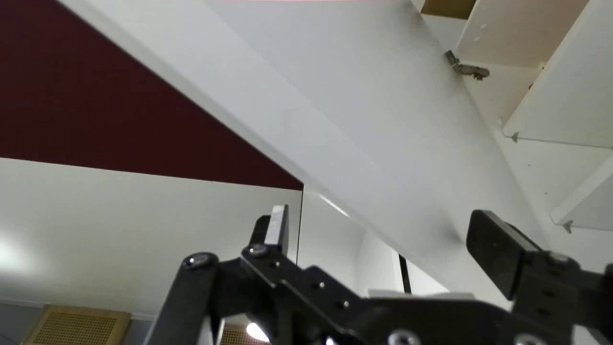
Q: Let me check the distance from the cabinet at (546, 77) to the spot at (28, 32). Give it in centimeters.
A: It comes to 190.1 cm.
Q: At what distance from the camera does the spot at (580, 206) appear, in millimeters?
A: Close to 440 mm.
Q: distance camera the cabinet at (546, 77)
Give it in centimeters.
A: 51.6 cm, roughly.
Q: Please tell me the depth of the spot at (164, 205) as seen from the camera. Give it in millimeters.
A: 2205 mm.
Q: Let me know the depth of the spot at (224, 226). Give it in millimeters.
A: About 2304 mm from the camera.
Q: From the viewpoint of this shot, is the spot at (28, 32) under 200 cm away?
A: Yes.
